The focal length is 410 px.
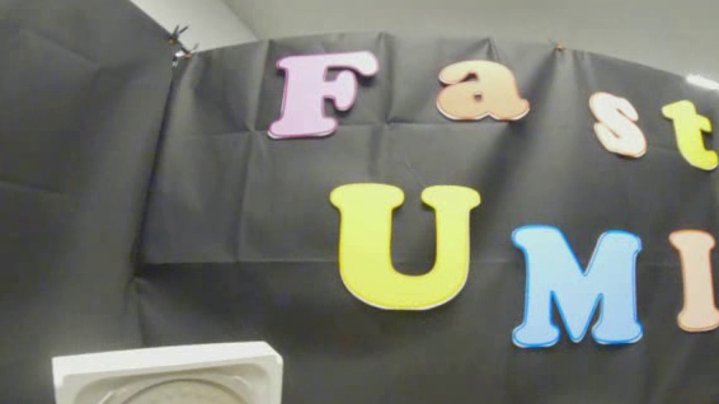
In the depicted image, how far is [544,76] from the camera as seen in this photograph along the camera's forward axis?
1131mm

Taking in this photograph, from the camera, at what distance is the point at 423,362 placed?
2.838ft

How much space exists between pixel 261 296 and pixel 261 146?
0.464 metres

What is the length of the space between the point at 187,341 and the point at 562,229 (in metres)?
1.006

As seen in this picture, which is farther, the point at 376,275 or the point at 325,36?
the point at 325,36

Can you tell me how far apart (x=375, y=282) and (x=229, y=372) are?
1.903ft

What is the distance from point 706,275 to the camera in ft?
2.774

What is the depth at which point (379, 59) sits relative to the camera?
1.186m

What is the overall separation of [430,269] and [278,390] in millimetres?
591

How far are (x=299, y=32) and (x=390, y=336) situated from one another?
275.7 centimetres

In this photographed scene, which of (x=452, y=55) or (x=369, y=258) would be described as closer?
(x=369, y=258)

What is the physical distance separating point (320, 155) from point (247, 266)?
1.239 ft

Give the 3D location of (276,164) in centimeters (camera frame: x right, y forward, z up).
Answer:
(-21.9, 106.9, 12.0)

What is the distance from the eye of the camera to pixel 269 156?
107.9 centimetres

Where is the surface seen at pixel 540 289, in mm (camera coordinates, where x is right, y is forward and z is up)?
(444, 899, -221)

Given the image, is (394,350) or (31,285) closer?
(31,285)

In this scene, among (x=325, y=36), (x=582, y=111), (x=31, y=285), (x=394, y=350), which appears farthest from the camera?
(x=325, y=36)

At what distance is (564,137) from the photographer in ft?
3.428

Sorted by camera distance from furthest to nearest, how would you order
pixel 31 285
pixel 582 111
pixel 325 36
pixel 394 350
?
pixel 325 36 > pixel 582 111 > pixel 394 350 > pixel 31 285

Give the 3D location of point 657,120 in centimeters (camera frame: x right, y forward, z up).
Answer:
(94.9, 105.7, 38.8)

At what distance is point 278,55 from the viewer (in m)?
1.228

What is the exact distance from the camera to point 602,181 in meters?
0.991

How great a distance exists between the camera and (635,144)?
3.378 feet
